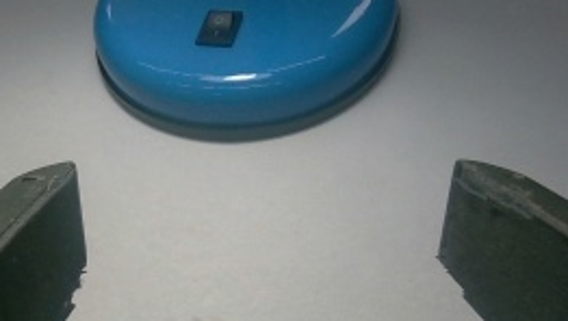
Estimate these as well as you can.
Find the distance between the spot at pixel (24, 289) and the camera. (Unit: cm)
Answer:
Roughly 6.9 centimeters.
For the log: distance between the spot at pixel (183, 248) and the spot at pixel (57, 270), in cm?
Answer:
That's roughly 8.5 centimeters.
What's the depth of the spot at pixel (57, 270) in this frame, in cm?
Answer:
Approximately 7.9 centimeters.
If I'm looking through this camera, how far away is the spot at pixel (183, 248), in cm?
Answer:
It's about 16.3 centimeters away.
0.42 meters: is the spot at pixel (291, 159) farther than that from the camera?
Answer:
No
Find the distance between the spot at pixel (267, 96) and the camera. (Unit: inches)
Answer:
Approximately 7.3 inches.
